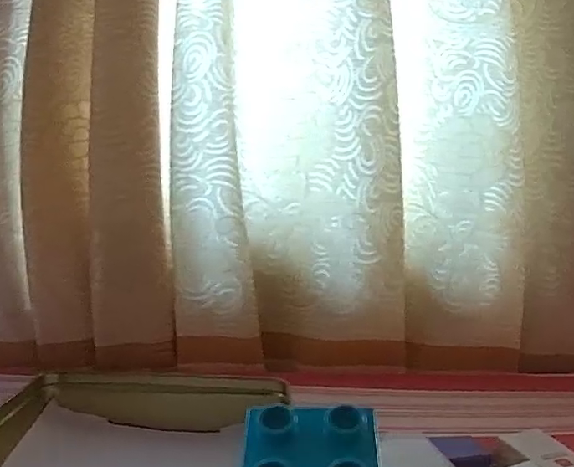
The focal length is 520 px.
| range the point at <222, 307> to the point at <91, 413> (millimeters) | 192 |
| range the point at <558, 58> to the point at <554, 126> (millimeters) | 91 |
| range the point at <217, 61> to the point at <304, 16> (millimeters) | 111 |
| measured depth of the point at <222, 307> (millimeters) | 522 |
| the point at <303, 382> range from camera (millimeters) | 513 |
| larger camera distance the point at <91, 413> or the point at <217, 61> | point at <217, 61> |
